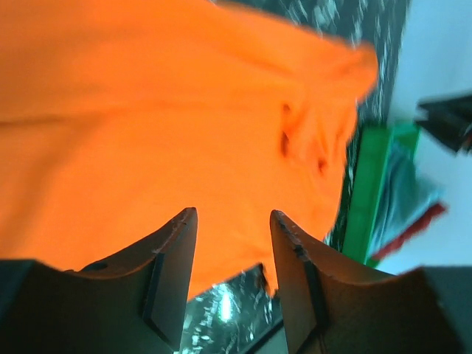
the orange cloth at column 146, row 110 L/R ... left
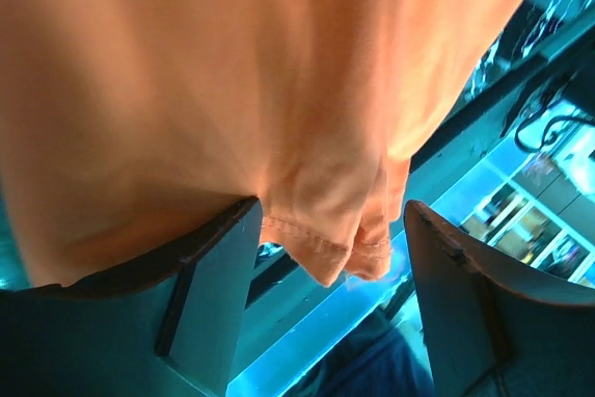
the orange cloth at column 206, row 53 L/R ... left
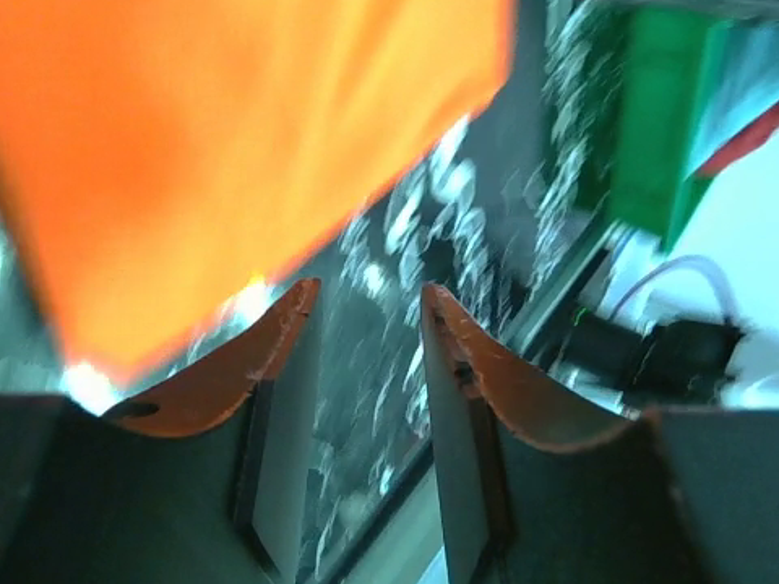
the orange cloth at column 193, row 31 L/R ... left
